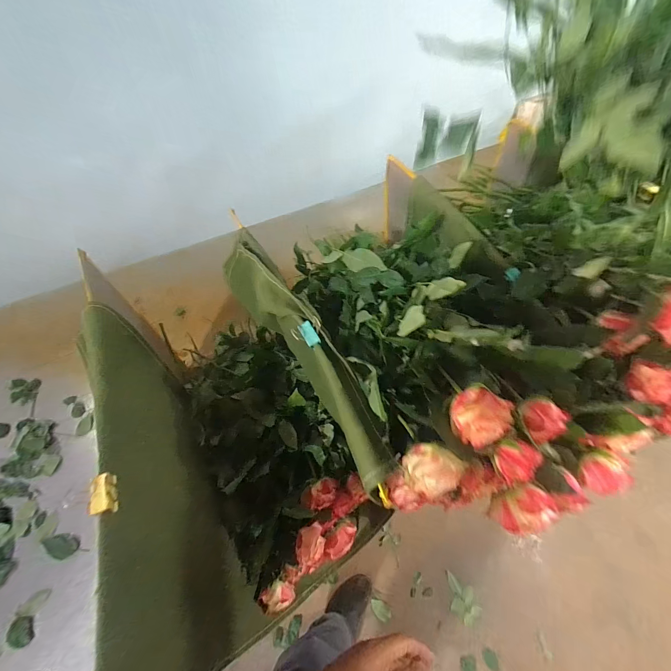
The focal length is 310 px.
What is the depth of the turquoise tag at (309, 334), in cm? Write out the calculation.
Endpoints: (302, 322), (316, 346)
Physical size ≈ 3.4 cm
Apparent size = √((316 - 302)² + (346 - 322)²) = 28 px
Distance from the camera = focal length × physical size / apparent size = 310 × 3.4 / 28 = 37.6 cm
